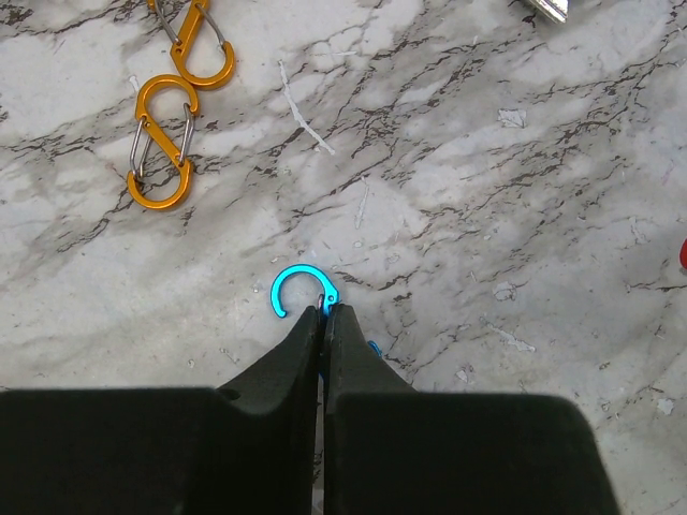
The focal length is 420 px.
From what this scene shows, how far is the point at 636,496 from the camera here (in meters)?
0.152

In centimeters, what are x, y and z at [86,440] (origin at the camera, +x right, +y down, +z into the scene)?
(-2.0, 1.3, 3.1)

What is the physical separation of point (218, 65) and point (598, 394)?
190mm

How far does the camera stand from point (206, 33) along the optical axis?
0.534 ft

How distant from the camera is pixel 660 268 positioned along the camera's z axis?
0.161 m

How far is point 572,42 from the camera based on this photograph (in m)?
0.169

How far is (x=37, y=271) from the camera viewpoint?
151 mm

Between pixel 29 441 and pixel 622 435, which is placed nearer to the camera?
pixel 29 441

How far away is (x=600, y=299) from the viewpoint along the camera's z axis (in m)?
0.159

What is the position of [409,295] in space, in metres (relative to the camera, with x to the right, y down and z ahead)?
(0.023, 0.012, 0.156)

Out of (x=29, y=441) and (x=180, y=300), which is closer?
(x=29, y=441)

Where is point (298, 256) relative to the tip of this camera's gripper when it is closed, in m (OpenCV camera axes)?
(-0.011, -0.021, 0.007)

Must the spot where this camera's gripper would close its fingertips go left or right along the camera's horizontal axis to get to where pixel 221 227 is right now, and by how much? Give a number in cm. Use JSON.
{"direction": "left", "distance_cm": 3.9}

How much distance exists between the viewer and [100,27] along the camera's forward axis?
0.162m

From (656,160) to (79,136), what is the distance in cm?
22.4

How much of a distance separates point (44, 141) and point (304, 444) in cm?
15.9

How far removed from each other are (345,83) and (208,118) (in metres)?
0.054

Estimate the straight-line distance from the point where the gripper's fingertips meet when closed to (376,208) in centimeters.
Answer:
4.4

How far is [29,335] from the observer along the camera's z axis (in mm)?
149

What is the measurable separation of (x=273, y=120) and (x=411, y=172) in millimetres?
57

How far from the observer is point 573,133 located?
16.5 cm

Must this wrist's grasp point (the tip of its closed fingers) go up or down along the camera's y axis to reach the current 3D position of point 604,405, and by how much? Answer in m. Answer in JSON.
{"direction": "down", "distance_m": 0.034}

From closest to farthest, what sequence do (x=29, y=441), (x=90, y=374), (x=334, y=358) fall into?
1. (x=29, y=441)
2. (x=334, y=358)
3. (x=90, y=374)

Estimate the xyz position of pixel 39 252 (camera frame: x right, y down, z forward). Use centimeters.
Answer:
(-11.3, -0.4, 15.2)

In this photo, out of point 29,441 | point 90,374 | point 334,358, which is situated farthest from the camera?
point 90,374

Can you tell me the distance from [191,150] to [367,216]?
0.071 meters

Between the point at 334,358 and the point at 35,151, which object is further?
the point at 35,151
